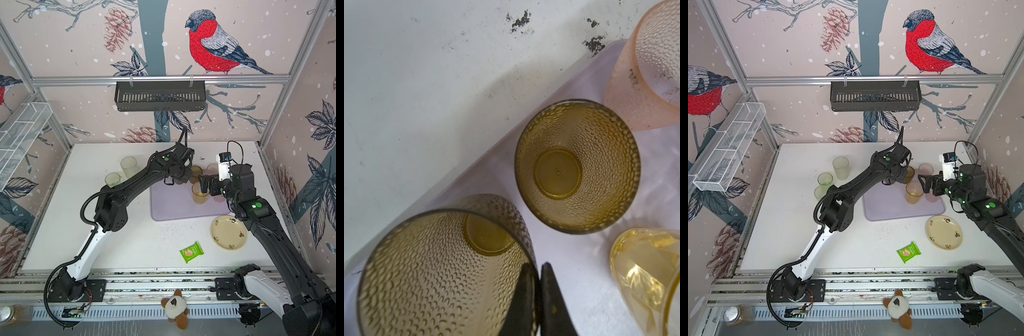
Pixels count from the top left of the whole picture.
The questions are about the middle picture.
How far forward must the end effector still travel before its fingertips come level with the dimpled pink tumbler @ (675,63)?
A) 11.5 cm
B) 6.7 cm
A
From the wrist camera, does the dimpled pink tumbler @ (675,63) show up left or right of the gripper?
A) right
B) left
A
